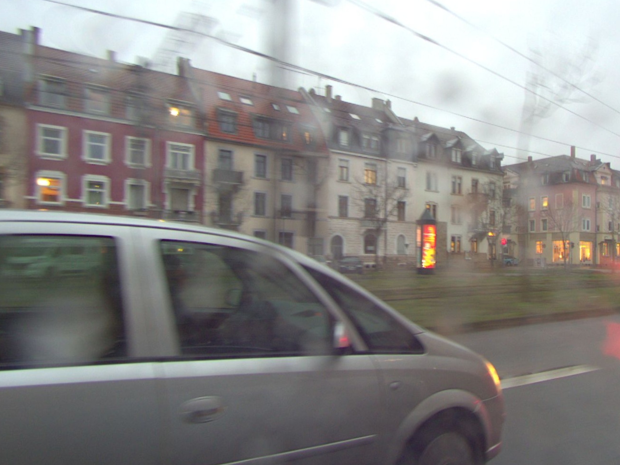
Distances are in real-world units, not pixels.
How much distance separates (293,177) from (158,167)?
32.8 meters

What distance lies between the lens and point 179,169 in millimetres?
38350

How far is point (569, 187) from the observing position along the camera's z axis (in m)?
67.7

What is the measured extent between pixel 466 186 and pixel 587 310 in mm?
47296

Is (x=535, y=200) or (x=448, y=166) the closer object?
(x=448, y=166)

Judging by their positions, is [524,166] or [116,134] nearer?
[524,166]

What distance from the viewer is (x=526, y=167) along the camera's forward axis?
11.5m

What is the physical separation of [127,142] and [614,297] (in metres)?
34.7

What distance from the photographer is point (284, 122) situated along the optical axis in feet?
25.6

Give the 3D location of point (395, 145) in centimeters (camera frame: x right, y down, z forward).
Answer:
(931, -903, 4998)

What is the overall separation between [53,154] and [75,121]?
8.95ft

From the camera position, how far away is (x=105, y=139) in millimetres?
36843

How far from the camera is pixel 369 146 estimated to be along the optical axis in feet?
159

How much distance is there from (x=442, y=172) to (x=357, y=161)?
11.9m

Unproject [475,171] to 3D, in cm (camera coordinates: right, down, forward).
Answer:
(2057, -733, 5651)

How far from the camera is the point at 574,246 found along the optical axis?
6680 cm

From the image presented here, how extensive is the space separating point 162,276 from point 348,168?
151 feet

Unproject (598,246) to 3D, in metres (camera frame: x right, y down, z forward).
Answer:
(45.69, 2.00, 69.78)

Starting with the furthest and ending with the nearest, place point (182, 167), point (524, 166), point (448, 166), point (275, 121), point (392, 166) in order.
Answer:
point (448, 166)
point (392, 166)
point (182, 167)
point (524, 166)
point (275, 121)

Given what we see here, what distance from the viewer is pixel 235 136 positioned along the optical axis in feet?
136

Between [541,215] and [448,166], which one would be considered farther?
[541,215]

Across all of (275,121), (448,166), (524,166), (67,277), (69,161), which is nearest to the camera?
(67,277)

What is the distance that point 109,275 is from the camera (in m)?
1.97
